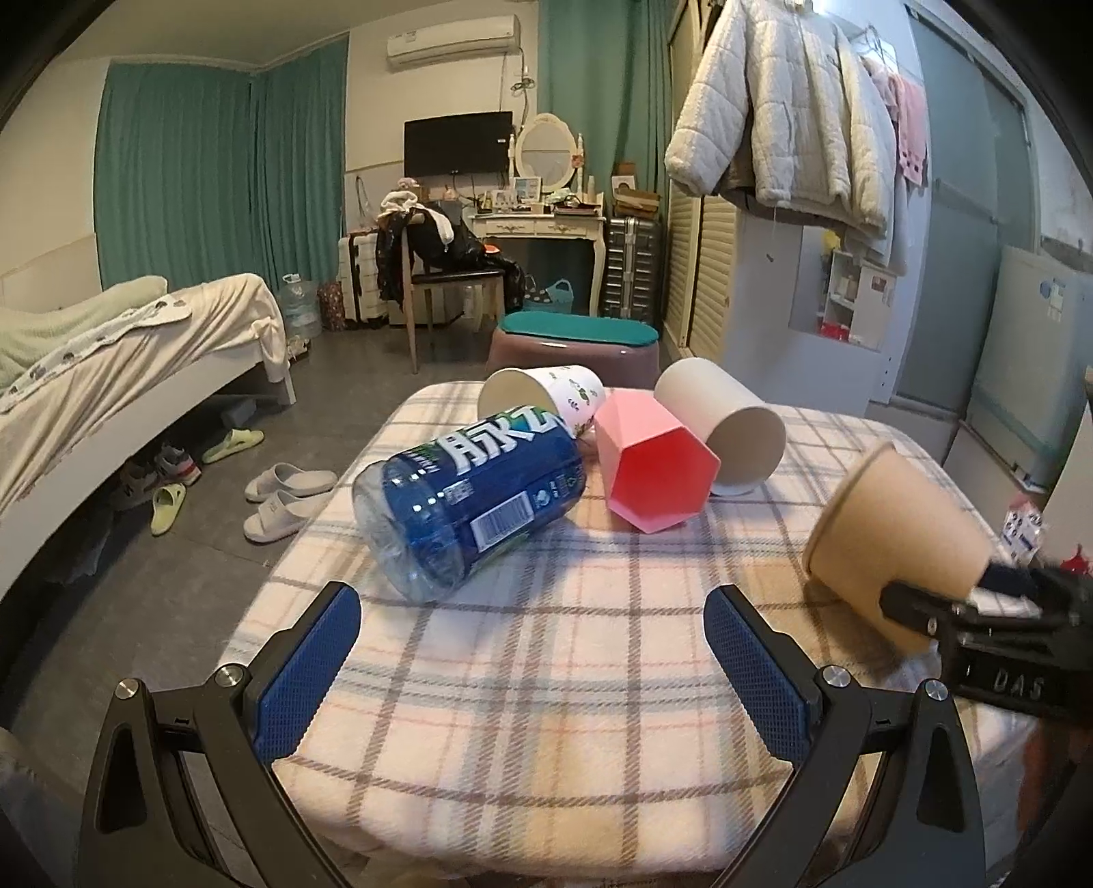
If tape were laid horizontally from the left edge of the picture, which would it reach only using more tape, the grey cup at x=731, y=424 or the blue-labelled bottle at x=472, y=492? the grey cup
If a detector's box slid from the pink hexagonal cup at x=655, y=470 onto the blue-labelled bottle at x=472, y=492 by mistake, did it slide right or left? left
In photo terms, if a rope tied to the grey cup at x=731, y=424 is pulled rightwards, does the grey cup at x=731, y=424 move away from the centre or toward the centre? away from the centre
